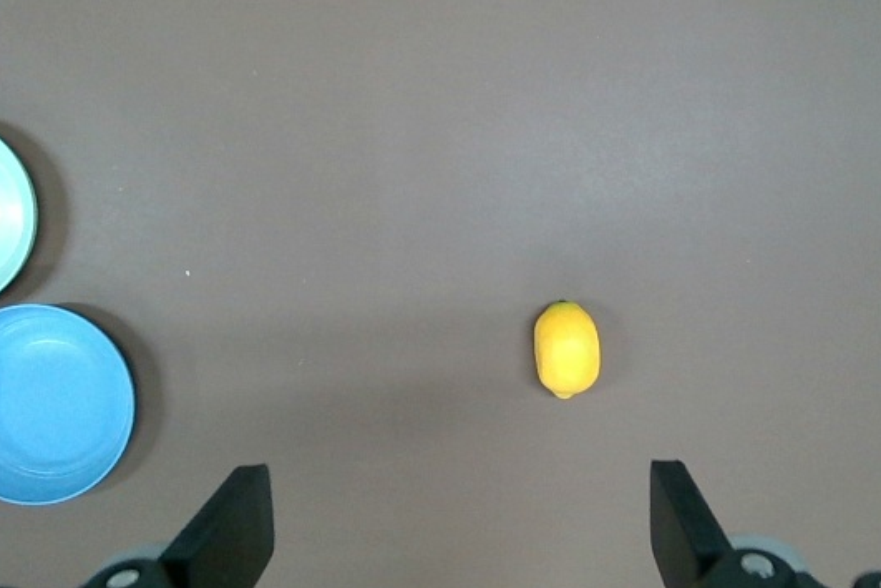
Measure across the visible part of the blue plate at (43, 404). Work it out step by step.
Physical span ≈ 19.7 cm
Edge pixels: (52, 306), (52, 502)
Apparent span = 502 - 306 = 196 px
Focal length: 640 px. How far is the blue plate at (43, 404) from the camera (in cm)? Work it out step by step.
Distance = focal length · physical span / apparent span = 640 · 19.7 / 196 = 64.3 cm
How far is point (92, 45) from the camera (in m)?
0.642
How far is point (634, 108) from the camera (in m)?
0.636
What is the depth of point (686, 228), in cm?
63.9
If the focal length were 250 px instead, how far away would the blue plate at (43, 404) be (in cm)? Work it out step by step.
Distance = focal length · physical span / apparent span = 250 · 19.7 / 196 = 25.1 cm
